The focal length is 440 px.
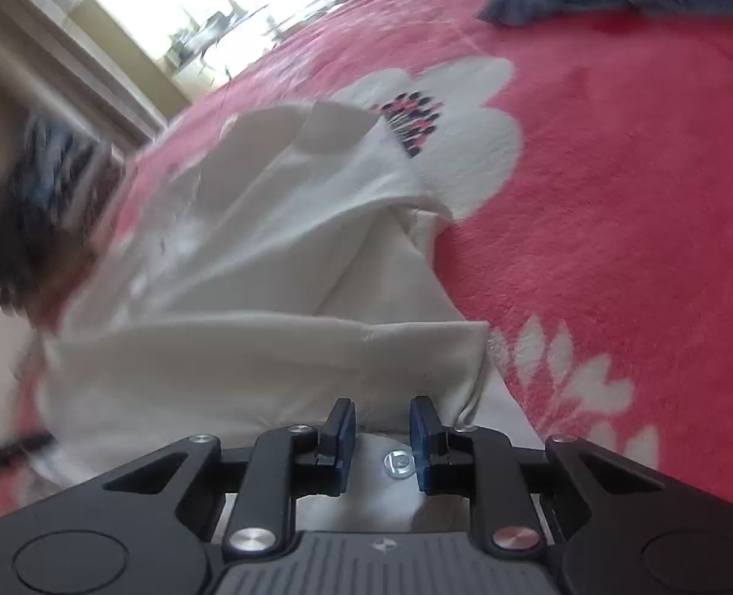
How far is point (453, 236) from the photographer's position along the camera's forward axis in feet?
0.747

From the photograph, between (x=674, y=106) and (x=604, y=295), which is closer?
(x=604, y=295)

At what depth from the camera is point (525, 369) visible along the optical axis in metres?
0.166

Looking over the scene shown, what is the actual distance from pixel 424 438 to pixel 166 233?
1.177 ft

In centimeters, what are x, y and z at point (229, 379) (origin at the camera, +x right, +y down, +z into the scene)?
(-5.9, 3.5, 18.5)

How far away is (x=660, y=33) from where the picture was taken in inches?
9.87

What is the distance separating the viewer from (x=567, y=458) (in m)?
0.076

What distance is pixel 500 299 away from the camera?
0.191 metres

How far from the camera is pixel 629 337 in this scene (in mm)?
152

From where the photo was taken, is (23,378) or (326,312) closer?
(326,312)

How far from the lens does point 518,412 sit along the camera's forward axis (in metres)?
0.153

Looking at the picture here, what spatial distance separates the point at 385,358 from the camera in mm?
157

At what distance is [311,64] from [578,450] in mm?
555

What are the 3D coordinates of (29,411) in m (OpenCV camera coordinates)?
(-0.337, 0.111, 0.346)

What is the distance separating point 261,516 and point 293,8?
2.736m

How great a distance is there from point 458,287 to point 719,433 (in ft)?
0.428

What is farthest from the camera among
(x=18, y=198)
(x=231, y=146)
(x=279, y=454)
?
(x=18, y=198)

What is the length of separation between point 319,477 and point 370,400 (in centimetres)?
6.7

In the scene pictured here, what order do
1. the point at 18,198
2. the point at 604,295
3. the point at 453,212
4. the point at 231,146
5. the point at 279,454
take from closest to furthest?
the point at 279,454 → the point at 604,295 → the point at 453,212 → the point at 231,146 → the point at 18,198

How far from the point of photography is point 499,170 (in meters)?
0.245

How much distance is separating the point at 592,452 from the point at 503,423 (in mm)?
75

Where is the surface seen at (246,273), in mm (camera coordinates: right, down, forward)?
(-65, -13, 237)

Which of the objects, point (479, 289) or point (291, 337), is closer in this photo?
point (291, 337)
